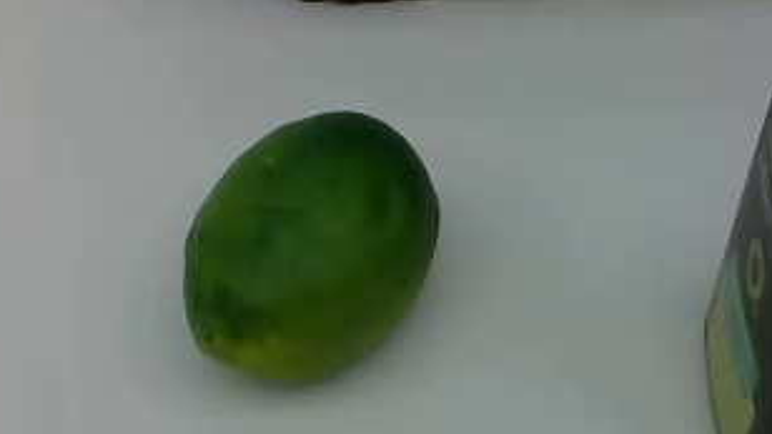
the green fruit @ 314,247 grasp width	6 cm
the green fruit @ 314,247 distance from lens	39 cm
